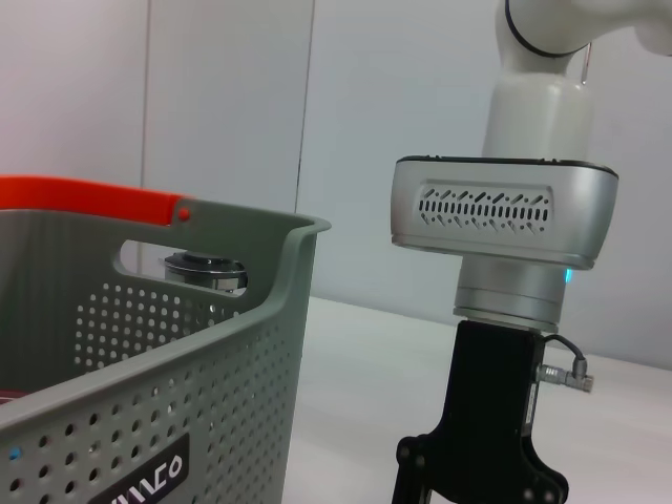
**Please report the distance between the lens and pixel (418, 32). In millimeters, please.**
Roughly 885 mm

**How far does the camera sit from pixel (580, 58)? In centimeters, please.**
Roughly 79.8 cm

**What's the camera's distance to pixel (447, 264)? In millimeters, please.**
Roughly 908 mm

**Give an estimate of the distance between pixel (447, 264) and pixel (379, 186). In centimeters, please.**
Roughly 15.1 cm

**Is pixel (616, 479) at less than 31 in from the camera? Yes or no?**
Yes

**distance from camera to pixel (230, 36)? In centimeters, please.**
Roughly 75.1 cm

